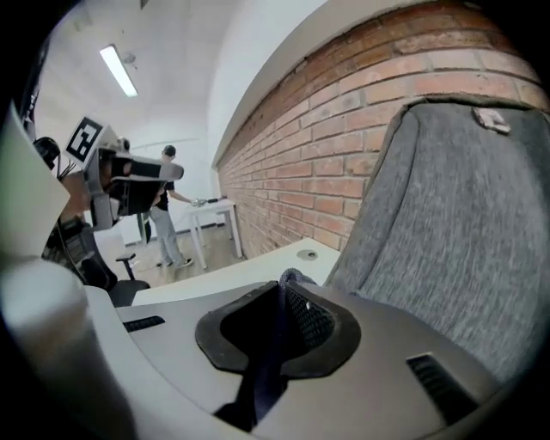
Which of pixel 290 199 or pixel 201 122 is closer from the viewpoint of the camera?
pixel 290 199

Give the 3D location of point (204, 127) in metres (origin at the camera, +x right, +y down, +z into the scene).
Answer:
(-1.748, -2.102, 2.369)

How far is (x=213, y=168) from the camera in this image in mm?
2676

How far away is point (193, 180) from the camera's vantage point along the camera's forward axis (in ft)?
8.427

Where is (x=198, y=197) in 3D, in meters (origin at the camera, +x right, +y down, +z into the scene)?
(-1.900, -0.506, 2.693)

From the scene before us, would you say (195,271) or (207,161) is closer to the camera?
(195,271)

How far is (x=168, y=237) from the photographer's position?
1378 mm

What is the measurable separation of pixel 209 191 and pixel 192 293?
3026 mm

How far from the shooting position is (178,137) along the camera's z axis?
2.157 metres

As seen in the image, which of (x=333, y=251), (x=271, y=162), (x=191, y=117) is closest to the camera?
(x=333, y=251)

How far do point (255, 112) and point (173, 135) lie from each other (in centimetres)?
288.5

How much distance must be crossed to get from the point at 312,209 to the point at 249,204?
730 mm

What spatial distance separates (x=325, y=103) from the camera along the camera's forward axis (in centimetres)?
31.2

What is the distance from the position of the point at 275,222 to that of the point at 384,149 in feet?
2.106

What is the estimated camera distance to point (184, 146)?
2289mm

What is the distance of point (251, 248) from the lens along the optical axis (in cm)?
132.7

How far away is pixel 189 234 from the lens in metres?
2.694
